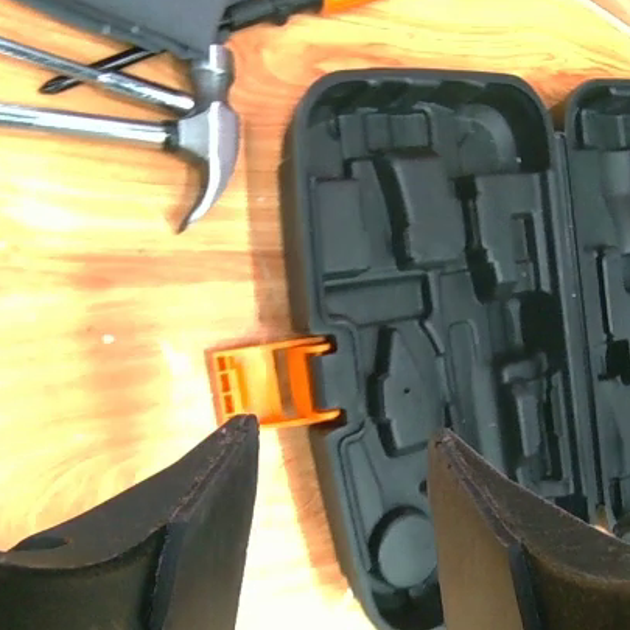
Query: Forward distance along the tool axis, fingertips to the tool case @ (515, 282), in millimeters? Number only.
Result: 143
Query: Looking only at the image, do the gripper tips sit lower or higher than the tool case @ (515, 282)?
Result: lower
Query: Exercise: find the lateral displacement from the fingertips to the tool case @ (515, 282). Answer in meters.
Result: right by 0.082
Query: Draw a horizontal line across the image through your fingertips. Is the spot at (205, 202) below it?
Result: no
